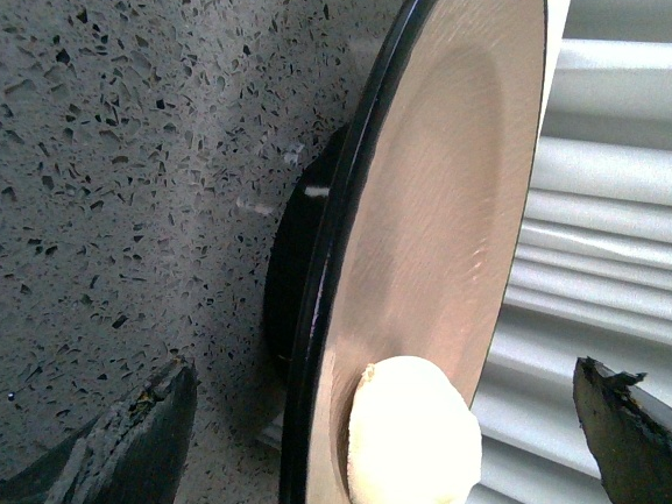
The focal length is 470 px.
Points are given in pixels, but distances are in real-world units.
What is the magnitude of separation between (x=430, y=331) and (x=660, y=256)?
1.321 ft

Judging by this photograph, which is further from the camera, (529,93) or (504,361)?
(504,361)

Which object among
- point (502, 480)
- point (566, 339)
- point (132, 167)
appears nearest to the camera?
point (132, 167)

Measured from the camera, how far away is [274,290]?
0.139 meters

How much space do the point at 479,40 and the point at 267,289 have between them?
3.85 inches

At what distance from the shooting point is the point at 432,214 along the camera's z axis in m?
0.196

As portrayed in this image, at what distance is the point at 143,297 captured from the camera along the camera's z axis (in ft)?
0.325

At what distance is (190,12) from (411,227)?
112 millimetres

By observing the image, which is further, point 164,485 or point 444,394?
point 444,394

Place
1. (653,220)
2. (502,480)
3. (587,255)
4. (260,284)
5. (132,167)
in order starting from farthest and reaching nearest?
(502,480) → (587,255) → (653,220) → (260,284) → (132,167)

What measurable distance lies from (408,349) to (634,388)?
128 millimetres

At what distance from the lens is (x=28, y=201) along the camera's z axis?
0.074 meters

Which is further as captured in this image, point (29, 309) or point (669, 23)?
point (669, 23)

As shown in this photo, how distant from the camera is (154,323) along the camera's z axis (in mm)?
103

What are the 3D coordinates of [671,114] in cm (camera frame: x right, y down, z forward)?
(36.4, -14.9, 50.2)

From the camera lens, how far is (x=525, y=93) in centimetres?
19.5

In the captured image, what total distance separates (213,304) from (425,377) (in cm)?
6.9

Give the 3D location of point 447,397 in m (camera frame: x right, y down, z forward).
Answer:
(0.035, 0.045, 0.143)

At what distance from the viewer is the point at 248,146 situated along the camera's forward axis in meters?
0.119

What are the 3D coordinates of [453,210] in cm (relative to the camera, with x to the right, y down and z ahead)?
(5.4, -1.9, 21.4)

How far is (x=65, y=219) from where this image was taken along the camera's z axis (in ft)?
0.264

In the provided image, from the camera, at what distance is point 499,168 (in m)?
0.223

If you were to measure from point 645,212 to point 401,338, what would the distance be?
1.454 ft
